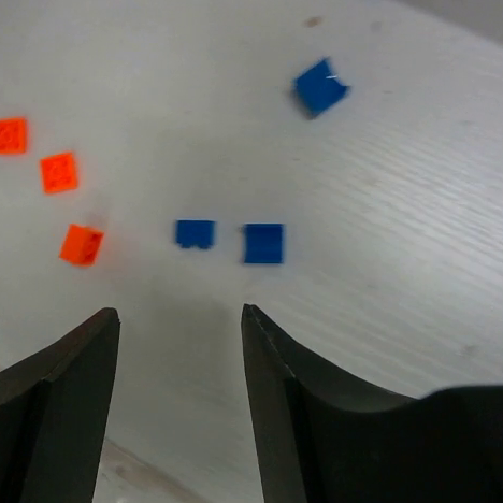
**Question:** What's the distance between the gripper's fingertips and the small orange brick located at [59, 171]? A rough figure will do.
**Answer:** About 9 centimeters.

**Question:** how far sideways is the blue lego located at [319, 88] from the tool tip
A rough figure will do.
**Answer:** Right: 5 centimeters.

**Question:** How far forward until the jaws are level with the orange lego located at [10, 131]? A rough figure will do.
**Answer:** About 9 centimeters.

**Question:** Do I correct left or right to get aligned with the orange lego located at [10, 131]?
**Answer:** Left.

**Question:** Tool tip moves 20 centimeters along its heading. Still short of the blue lego located at [319, 88] afterwards? True or false?
**Answer:** False.

